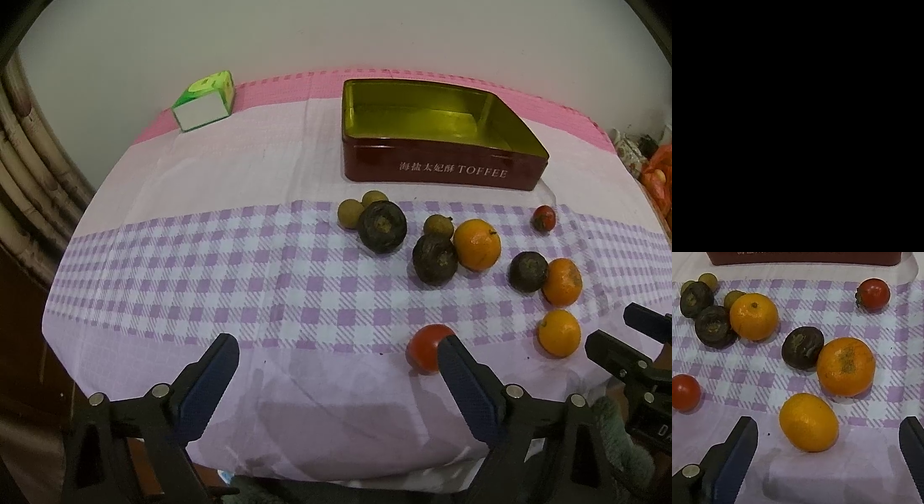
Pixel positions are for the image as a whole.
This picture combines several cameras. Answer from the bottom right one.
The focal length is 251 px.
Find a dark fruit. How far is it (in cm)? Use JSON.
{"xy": [802, 347], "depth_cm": 18.4}
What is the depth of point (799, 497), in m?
0.139
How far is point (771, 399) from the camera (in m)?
0.191
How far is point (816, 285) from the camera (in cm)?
24.2
